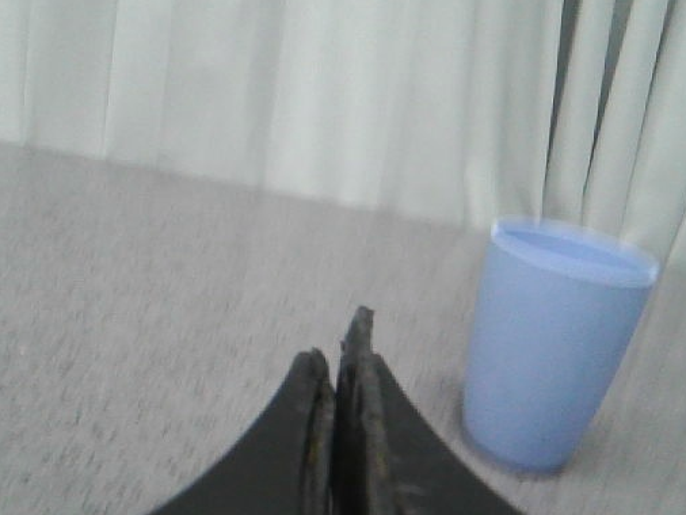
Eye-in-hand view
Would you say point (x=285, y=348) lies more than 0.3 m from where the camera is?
yep
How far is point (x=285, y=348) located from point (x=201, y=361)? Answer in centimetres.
5.6
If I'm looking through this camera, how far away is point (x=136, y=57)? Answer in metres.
0.731
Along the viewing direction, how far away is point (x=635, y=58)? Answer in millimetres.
765
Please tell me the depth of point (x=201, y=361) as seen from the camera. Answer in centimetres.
36.8
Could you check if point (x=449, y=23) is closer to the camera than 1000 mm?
yep
